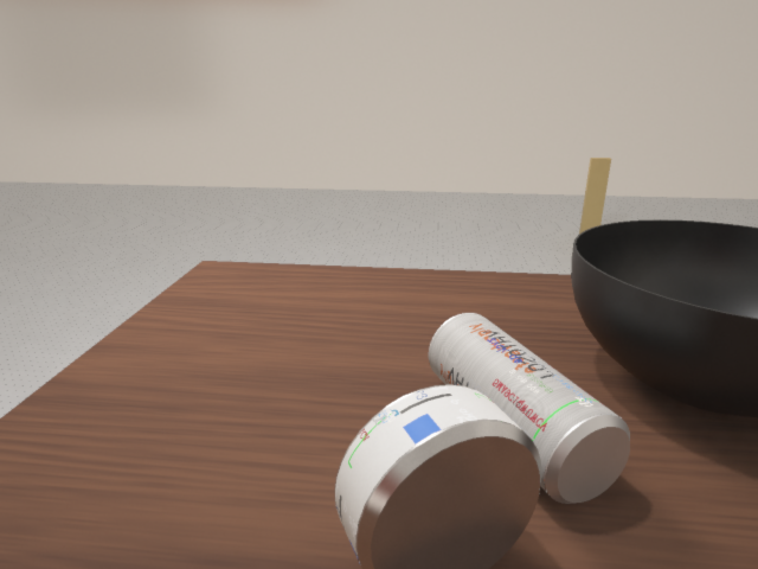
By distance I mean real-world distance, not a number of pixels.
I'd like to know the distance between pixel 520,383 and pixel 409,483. 4.7 inches
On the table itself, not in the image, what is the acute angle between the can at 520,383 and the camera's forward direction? 22 degrees
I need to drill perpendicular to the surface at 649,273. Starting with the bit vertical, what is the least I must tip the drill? 65 degrees
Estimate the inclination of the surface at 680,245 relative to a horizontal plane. 82 degrees
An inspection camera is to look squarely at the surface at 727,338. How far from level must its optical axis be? 4 degrees
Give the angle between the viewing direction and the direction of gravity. 68 degrees
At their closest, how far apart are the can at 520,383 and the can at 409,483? 0.8 inches
